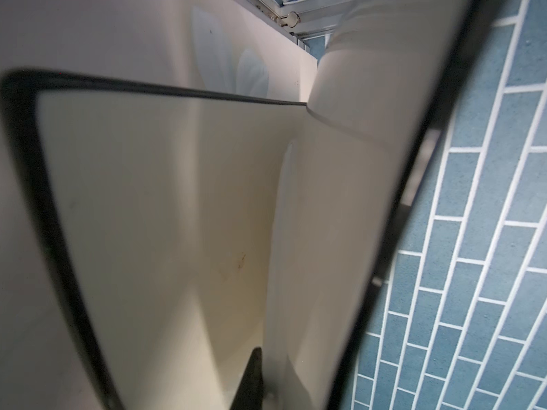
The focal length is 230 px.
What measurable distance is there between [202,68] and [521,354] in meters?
0.57

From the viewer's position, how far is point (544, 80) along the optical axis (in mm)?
263

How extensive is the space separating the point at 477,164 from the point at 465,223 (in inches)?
3.12

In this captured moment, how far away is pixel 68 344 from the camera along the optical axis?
0.07 meters

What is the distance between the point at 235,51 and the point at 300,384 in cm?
16.1

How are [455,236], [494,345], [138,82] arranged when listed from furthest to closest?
1. [494,345]
2. [455,236]
3. [138,82]

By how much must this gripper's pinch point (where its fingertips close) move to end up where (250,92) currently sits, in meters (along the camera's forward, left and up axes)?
(0.074, 0.017, 0.129)

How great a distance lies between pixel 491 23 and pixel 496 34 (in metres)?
0.01

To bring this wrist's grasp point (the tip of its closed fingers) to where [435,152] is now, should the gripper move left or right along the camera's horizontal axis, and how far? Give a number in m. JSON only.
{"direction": "right", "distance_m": 0.222}

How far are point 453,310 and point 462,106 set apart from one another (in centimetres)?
30.0

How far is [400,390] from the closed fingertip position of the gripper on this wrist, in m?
0.56

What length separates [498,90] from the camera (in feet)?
0.92

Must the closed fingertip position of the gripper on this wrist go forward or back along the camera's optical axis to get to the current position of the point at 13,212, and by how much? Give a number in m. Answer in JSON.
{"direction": "back", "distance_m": 0.030}

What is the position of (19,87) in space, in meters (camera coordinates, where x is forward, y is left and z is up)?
(0.060, 0.062, 0.027)

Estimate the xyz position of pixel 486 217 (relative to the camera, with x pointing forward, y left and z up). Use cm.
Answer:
(31.8, -30.1, -1.7)

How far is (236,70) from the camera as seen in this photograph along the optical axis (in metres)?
0.15

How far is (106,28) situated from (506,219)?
1.460ft

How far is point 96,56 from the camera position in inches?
3.04

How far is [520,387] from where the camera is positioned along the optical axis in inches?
14.34

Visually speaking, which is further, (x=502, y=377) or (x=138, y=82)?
(x=502, y=377)

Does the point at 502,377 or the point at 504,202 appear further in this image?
the point at 502,377

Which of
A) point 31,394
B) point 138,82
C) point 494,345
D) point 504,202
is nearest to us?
point 31,394

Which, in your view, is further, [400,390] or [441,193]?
[400,390]

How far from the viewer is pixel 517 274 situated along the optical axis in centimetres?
32.2

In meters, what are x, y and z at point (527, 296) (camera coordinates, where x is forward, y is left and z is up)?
(0.324, -0.377, -0.125)

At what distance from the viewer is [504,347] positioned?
0.36m

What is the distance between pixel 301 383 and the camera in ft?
0.22
